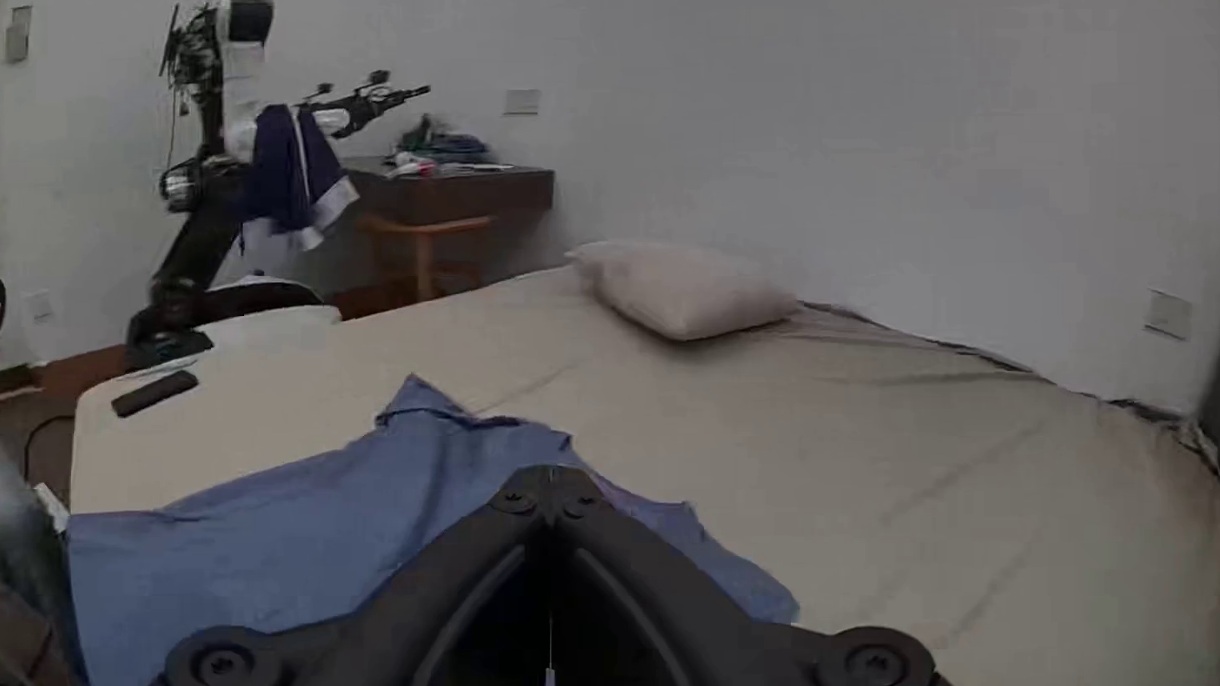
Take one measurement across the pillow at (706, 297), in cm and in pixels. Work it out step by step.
True size ≈ 49.4 cm
Edge pixels: (583, 278), (793, 311)
Apparent size = √((793 − 583)² + (311 − 278)²) = 213 px
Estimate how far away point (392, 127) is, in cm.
202.8
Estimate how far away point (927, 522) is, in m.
0.411
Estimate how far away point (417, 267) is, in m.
1.356
